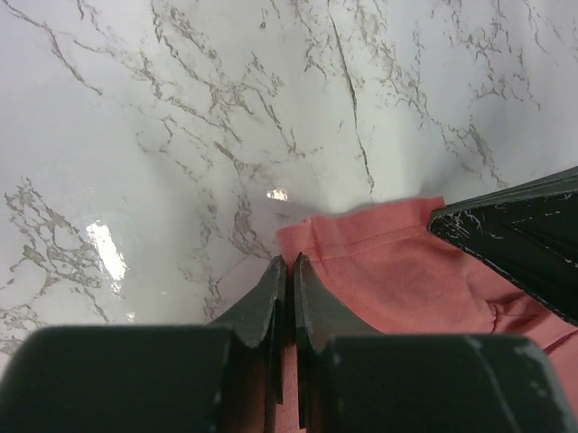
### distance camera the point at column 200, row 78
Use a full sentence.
Measured from the camera, the point at column 200, row 78 is 15.4 centimetres away.

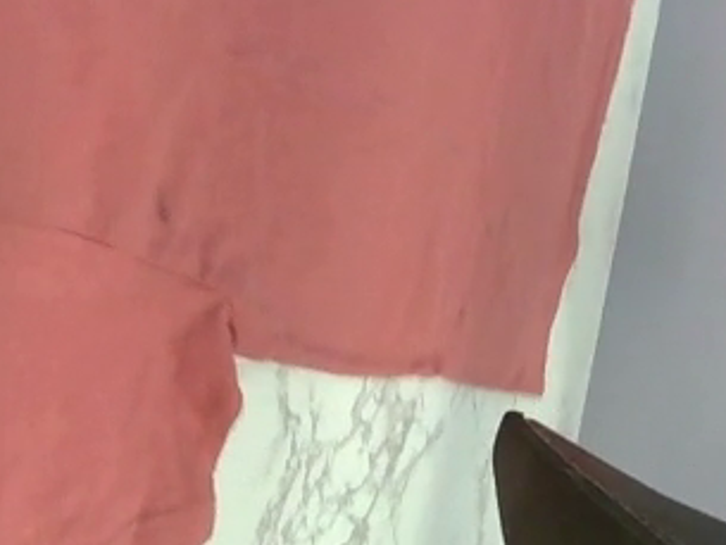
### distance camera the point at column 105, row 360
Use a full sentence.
Measured from the camera, the point at column 105, row 360 is 31.8 centimetres away.

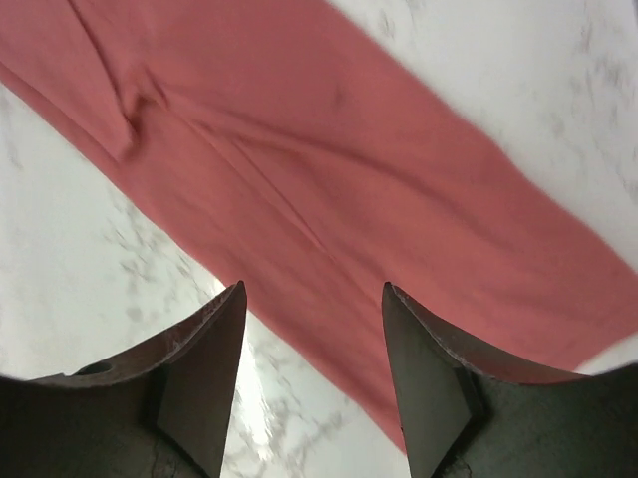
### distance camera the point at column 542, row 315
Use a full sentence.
Measured from the camera, the point at column 542, row 315 is 29.4 centimetres away.

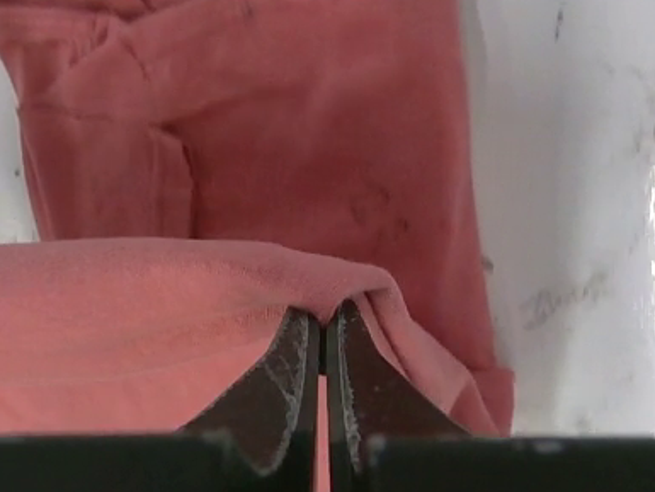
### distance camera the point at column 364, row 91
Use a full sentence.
Measured from the camera, the point at column 364, row 91 is 25.5 centimetres away.

